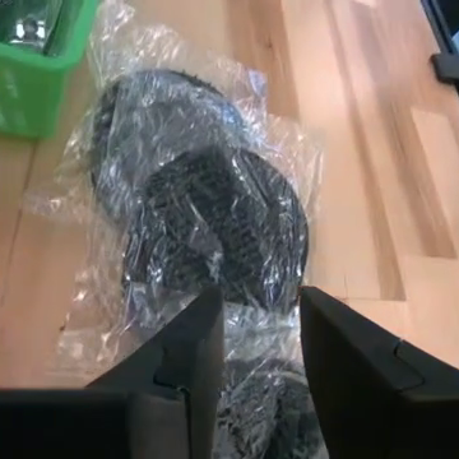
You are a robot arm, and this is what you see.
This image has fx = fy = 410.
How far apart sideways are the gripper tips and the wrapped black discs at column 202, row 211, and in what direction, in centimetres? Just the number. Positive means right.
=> -2.2
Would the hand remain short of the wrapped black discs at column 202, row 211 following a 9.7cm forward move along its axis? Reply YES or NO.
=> NO
